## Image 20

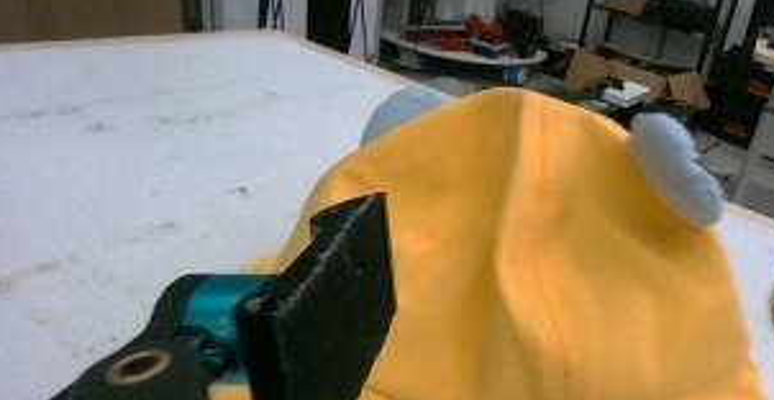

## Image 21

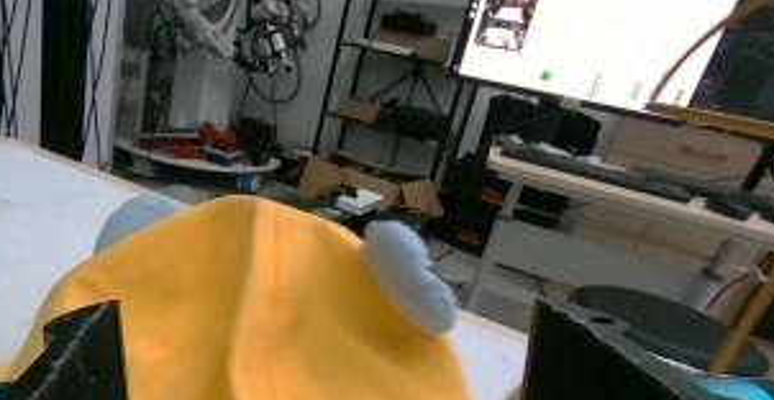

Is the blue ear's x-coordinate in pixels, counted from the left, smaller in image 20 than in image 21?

no

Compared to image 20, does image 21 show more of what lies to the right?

yes

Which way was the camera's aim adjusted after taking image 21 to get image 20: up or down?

down

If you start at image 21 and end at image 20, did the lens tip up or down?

down

